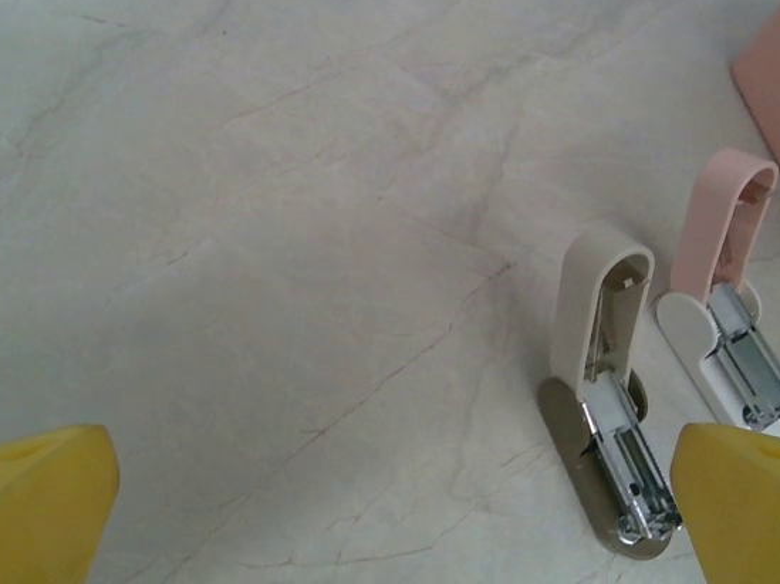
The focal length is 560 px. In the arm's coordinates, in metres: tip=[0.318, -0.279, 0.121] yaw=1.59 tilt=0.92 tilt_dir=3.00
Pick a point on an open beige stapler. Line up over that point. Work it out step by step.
Open beige stapler: at (604, 371)
Where the gripper would land: (331, 482)
Offset right in the image ≈ 0.087 m
Offset up in the image ≈ 0.032 m
Image right, in the arm's axes = (cos(yaw), sin(yaw)) = (cos(1.59), sin(1.59)) = (-0.019, 1.000)
Image up, in the arm's axes = (-sin(yaw), cos(yaw)) = (-1.000, -0.019)
Move = offset right × image right + offset up × image up = 0.087 × (-0.019, 1.000) + 0.032 × (-1.000, -0.019) = (-0.034, 0.086) m
New position = tip + move = (0.318, -0.279) + (-0.034, 0.086) = (0.284, -0.193) m
Distance to move = √((-0.034)² + 0.086²) = 0.092 m
Lined up before moving (within 0.02 m)? 0.092 ≥ 0.02, so no
